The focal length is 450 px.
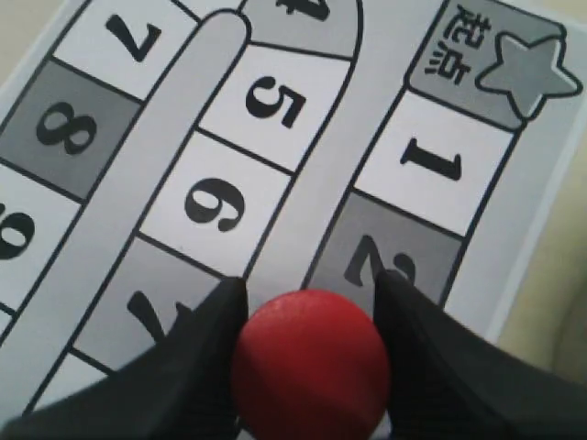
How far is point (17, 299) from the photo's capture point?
16.5 cm

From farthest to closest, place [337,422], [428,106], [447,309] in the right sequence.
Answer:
[428,106]
[447,309]
[337,422]

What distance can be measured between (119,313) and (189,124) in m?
0.08

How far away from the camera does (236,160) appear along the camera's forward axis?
175mm

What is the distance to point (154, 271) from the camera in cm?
16.5

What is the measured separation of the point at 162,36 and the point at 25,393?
0.14 m

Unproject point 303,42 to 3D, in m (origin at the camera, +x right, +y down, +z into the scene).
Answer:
(0.004, -0.066, 0.187)

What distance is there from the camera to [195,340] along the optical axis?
8.2 cm

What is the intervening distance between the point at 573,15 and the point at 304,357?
180mm

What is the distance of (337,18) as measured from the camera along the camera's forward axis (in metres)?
0.19

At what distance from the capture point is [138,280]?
0.17 m

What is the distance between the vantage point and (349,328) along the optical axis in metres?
0.10

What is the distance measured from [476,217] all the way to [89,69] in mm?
164

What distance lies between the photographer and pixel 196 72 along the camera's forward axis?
18.6cm

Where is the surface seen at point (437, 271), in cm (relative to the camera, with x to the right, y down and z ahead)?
(5.1, 2.5, 16.1)

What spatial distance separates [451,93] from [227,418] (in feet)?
0.47

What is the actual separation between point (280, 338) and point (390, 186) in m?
0.09

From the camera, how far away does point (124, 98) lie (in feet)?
0.60

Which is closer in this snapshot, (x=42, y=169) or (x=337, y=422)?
(x=337, y=422)

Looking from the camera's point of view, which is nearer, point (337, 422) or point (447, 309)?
point (337, 422)

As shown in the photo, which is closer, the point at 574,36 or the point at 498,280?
the point at 498,280

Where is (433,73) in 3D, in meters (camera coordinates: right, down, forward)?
(0.056, -0.051, 0.181)

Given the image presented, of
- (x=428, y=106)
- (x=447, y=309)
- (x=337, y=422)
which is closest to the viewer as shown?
(x=337, y=422)
